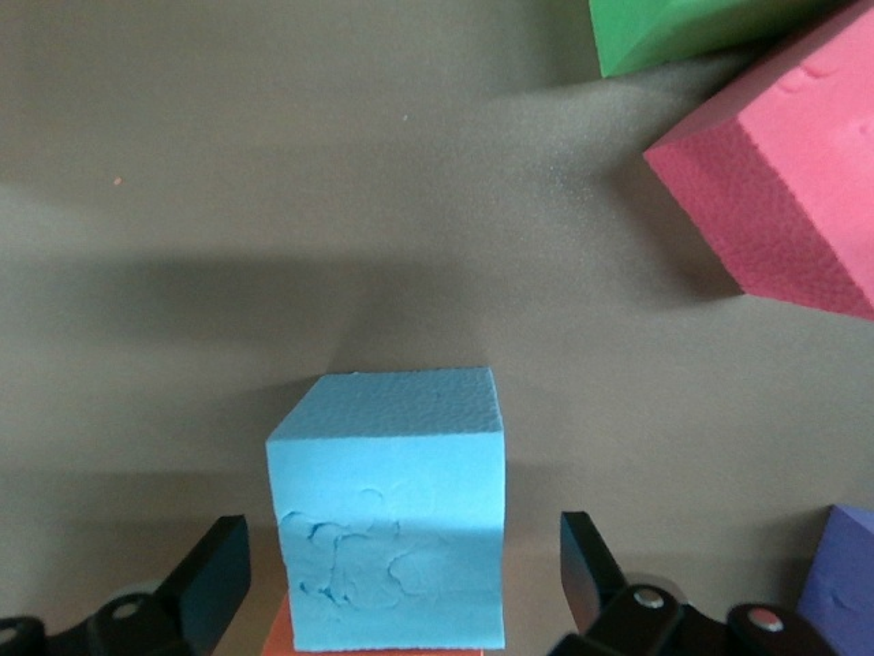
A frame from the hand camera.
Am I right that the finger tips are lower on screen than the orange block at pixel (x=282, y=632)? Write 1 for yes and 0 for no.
0
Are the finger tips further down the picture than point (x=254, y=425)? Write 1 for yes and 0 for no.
1
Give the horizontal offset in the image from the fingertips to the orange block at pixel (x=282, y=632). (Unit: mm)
42 mm to the left
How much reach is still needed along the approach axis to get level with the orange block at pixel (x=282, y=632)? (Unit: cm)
0.6 cm
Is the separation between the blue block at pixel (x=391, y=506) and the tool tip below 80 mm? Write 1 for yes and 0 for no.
1
